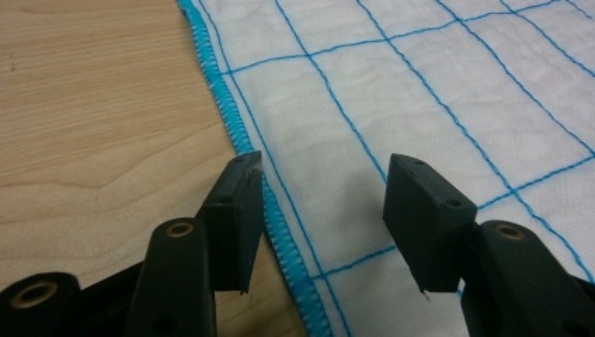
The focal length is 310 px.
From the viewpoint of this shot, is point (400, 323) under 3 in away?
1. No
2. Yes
1. No
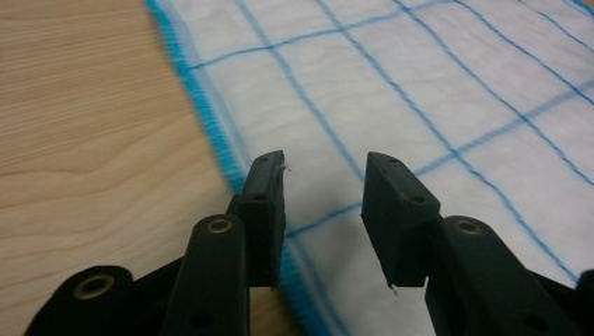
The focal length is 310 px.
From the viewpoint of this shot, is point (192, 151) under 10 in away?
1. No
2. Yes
2. Yes
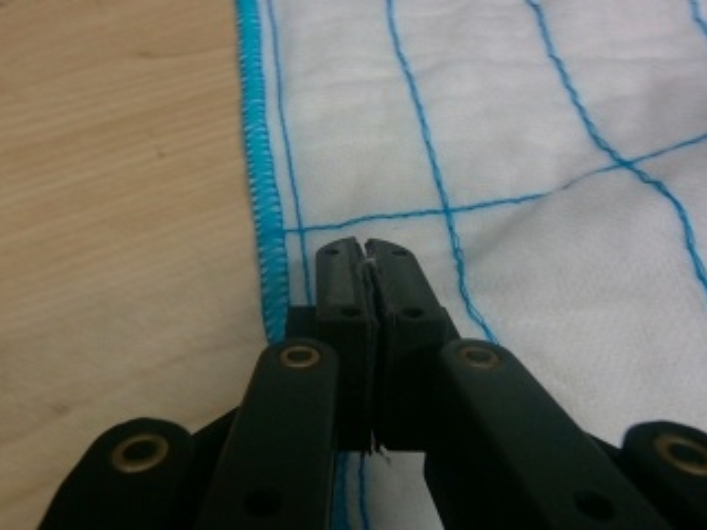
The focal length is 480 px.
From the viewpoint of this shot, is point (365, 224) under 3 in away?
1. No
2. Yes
1. No
